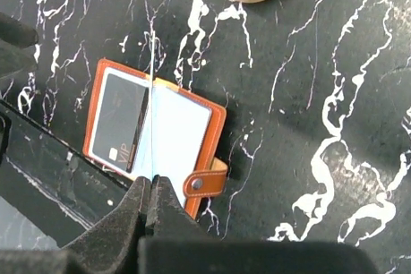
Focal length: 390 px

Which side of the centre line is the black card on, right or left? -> left
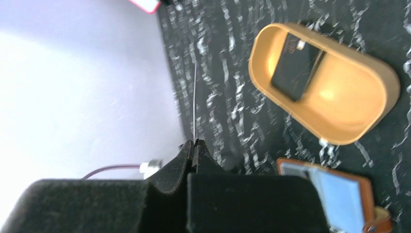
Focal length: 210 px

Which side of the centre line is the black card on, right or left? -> right
